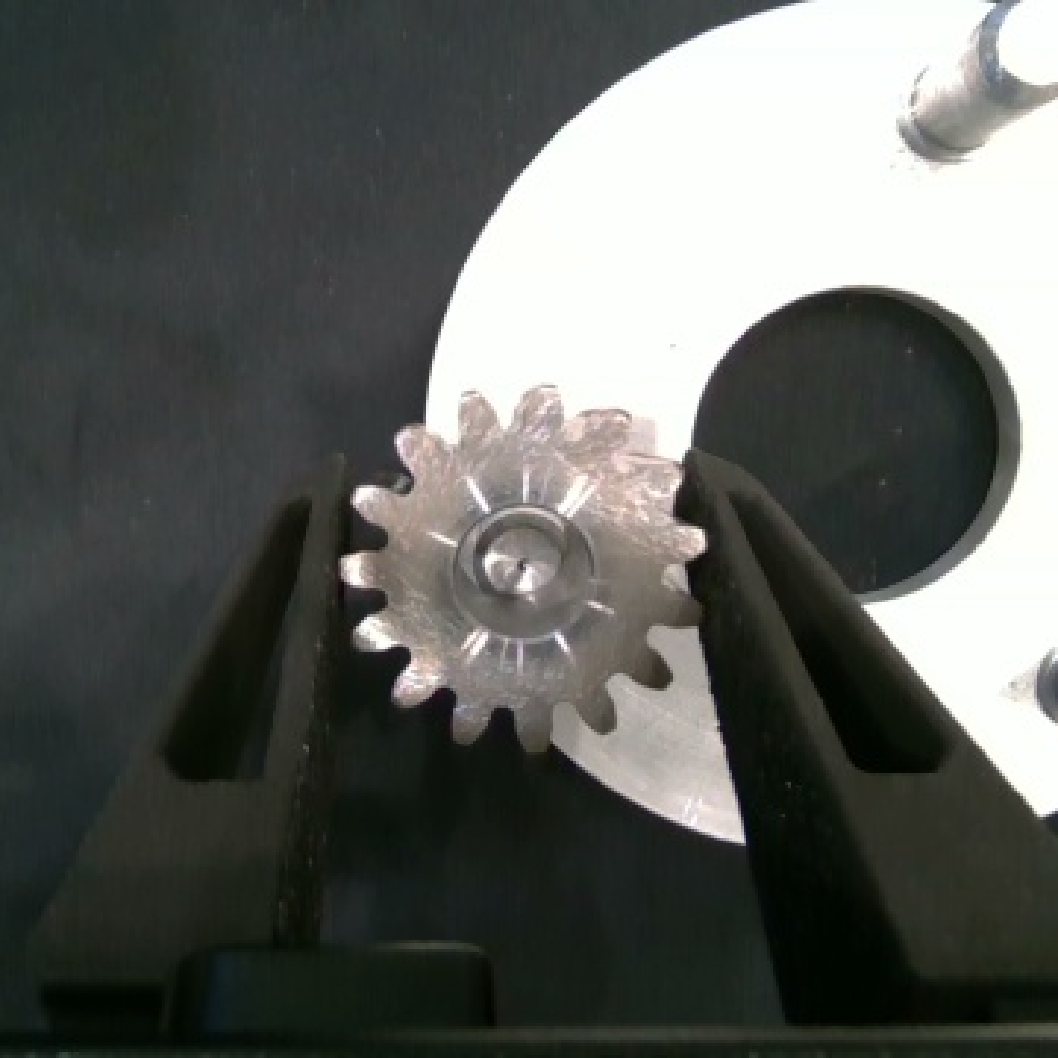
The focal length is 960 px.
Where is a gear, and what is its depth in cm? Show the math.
Pixel: (536, 553)
Edge pixels: (406, 707), (630, 423)
Size in the image = sqrt((630 - 406)^2 + (707 - 423)^2) = 362 px
Actual size ≈ 4.2 cm
Depth = focal length * actual size / size in the image = 960 * 4.2 / 362 = 11.1 cm
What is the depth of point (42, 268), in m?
0.169
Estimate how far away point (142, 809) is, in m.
0.073
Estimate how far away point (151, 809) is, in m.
0.073
